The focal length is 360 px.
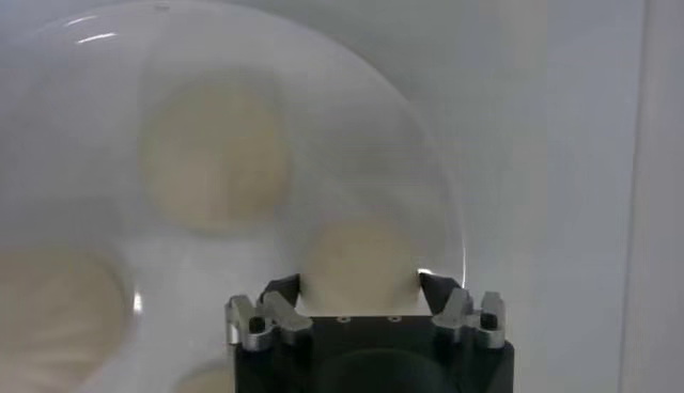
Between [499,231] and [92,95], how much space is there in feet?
0.866

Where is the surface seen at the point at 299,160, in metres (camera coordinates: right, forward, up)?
(-0.028, 0.214, 0.024)

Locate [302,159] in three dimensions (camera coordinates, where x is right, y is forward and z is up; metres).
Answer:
(-0.026, 0.215, 0.025)

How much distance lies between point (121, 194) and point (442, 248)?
0.198 m

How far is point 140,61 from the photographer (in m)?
0.186

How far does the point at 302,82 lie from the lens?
0.207m

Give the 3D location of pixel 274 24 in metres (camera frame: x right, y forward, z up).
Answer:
(-0.041, 0.202, 0.101)

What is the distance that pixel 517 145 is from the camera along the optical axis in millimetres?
254

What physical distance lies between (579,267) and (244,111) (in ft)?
0.894

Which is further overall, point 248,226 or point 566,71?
point 566,71

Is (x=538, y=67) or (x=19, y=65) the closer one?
(x=19, y=65)

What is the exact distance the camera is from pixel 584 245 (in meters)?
0.275

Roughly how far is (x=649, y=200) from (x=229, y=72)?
335 mm

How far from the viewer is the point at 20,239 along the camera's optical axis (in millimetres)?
182

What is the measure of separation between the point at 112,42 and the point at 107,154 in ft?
0.191

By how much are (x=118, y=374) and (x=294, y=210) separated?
135mm

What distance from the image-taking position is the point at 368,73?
0.724ft

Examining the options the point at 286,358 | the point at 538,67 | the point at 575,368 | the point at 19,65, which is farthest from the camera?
the point at 575,368

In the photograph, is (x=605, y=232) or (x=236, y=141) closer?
(x=236, y=141)

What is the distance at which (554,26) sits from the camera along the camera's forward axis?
0.839 feet

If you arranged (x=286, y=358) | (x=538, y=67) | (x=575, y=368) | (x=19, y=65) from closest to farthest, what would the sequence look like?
(x=286, y=358)
(x=19, y=65)
(x=538, y=67)
(x=575, y=368)

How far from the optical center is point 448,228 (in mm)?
241

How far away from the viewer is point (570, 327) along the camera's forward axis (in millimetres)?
279
